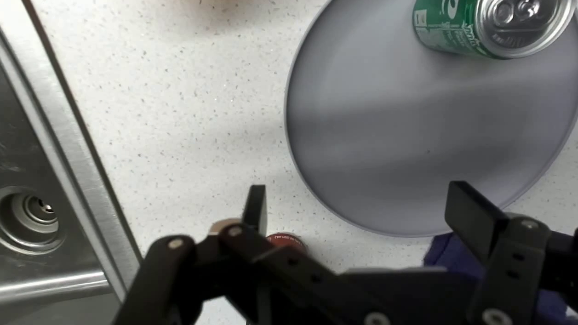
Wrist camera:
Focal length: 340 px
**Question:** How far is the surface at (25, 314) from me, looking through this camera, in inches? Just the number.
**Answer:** 19.9

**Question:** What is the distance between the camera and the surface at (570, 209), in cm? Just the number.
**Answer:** 35.8

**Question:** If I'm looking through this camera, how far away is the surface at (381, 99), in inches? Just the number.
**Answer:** 11.9

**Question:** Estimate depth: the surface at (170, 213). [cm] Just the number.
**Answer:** 34.8

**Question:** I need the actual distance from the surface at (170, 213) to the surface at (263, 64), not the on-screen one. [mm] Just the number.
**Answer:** 179

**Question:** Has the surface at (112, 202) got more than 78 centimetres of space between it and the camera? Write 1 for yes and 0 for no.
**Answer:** 0

